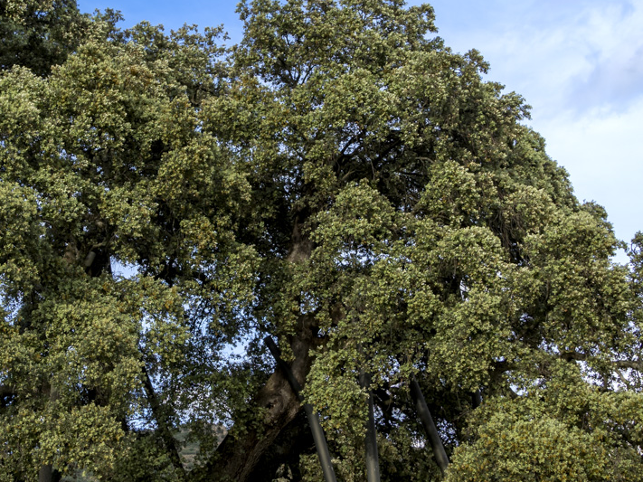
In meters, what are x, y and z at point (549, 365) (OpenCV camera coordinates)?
(5.06, 2.80, 19.28)

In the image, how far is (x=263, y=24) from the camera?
25.8m

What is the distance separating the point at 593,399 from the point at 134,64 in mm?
13790

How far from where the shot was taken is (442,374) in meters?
19.9

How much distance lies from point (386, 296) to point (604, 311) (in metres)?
4.89

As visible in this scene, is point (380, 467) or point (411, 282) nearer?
point (411, 282)

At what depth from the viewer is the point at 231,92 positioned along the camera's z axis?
2358 cm

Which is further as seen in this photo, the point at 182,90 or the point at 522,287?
the point at 182,90

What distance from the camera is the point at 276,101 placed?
2350cm

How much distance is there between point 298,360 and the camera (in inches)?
959

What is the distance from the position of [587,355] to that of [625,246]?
337cm

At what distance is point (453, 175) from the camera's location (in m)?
21.2

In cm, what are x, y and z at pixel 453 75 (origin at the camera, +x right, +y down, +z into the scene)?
(354, -455, 2288)

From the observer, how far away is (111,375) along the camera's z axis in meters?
17.7

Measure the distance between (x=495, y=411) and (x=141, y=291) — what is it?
8.59 metres

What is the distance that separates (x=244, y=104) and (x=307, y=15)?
16.0 ft

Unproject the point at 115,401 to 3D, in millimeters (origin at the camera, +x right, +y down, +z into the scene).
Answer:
(-4716, 3658, 18330)

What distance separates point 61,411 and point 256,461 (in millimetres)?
8324

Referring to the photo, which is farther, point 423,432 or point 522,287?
point 423,432

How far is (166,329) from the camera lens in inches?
741

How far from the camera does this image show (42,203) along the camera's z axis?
62.2 feet
